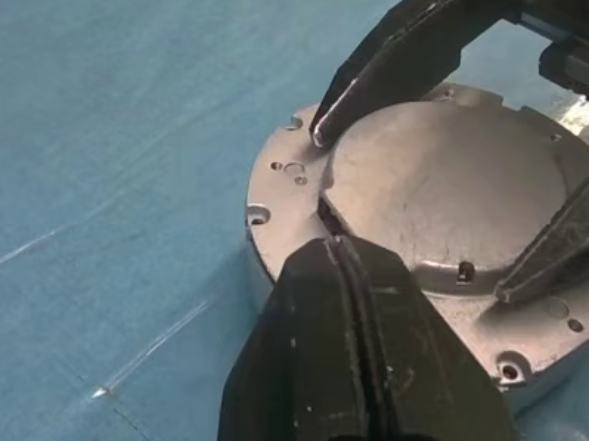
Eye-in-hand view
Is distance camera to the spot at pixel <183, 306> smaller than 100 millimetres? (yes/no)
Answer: No.
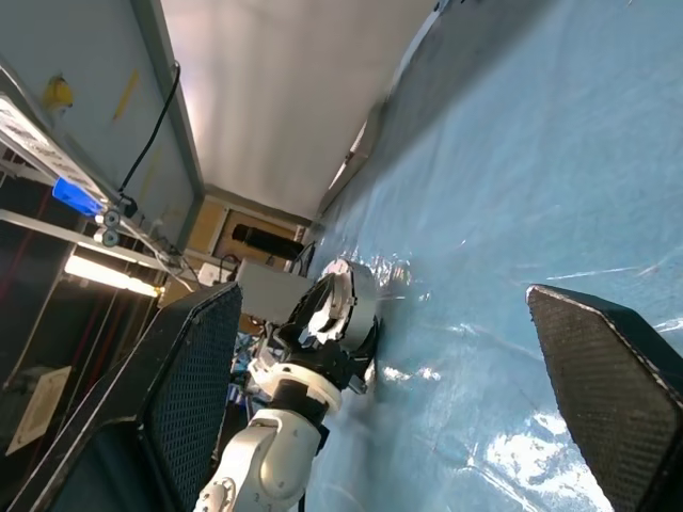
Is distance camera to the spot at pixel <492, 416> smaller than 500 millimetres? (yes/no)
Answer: Yes.
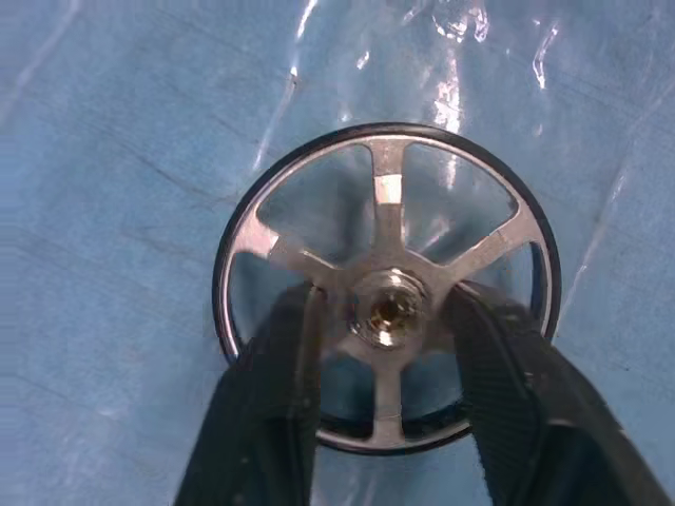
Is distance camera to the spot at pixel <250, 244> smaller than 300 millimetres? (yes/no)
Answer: Yes.
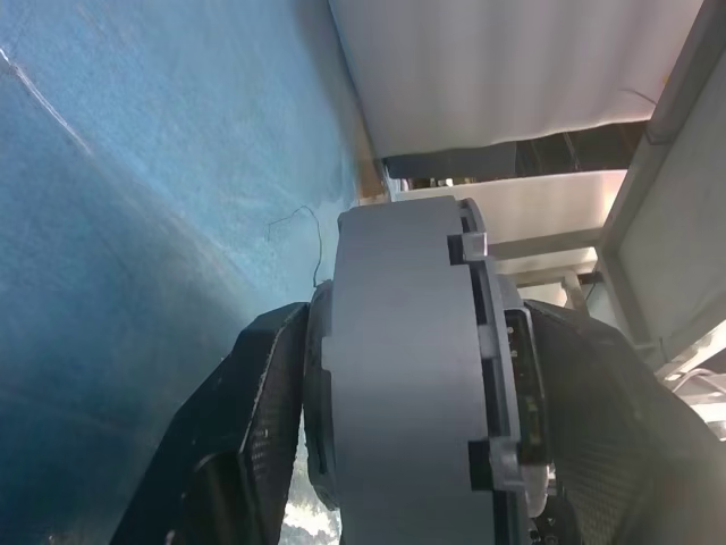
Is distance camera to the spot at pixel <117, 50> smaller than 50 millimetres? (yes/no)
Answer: No.
